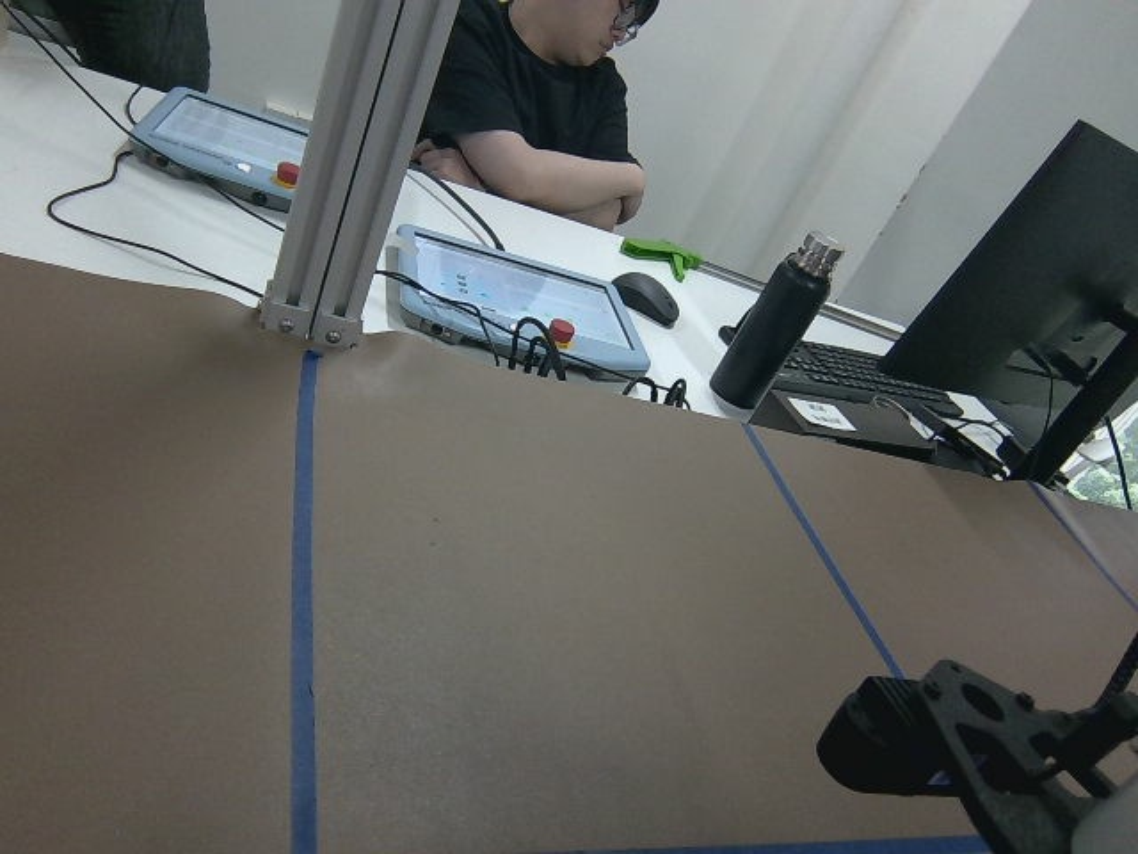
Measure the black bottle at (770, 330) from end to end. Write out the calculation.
Physical size ≈ 23.0 cm
Edges: (725, 401), (829, 239)
Size in pixels = √((829 − 725)² + (401 − 239)²) = 193 px
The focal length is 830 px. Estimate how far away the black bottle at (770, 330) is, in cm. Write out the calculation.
Depth = focal length × physical size / size in pixels = 830 × 23.0 / 193 = 98.9 cm
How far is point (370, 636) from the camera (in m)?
0.414
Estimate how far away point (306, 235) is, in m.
0.544
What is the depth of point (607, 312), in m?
1.050
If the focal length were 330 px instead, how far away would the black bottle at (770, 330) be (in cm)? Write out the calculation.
Depth = focal length × physical size / size in pixels = 330 × 23.0 / 193 = 39.3 cm
